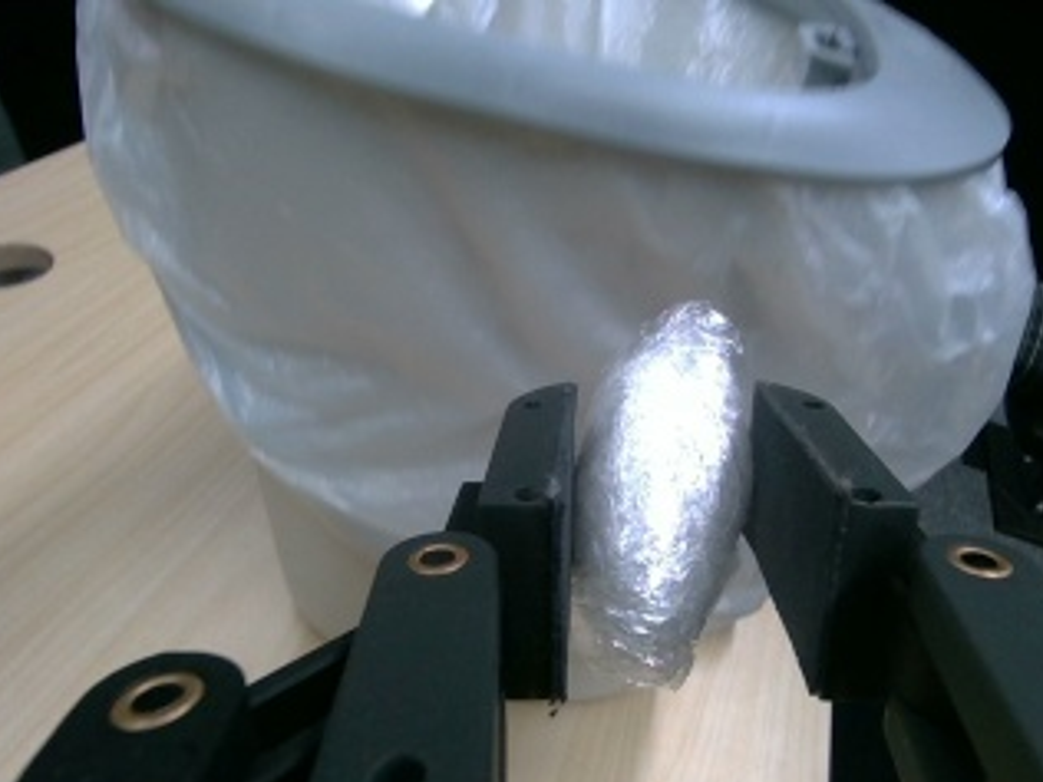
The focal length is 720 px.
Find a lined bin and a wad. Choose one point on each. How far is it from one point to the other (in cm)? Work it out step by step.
Lined bin: pixel (562, 216), depth ≈ 13.6 cm
Wad: pixel (661, 480), depth ≈ 9.2 cm
Gap in the image plane ≈ 4.7 cm
Depth gap = 13.6 - 9.2 = 4.4 cm
Distance = √(gap in the image plane² + depth gap²) = √(4.7² + 4.4²) = 6.4 cm
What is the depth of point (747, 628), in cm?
33.9
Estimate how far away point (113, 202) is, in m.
0.17
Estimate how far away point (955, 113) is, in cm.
15.4
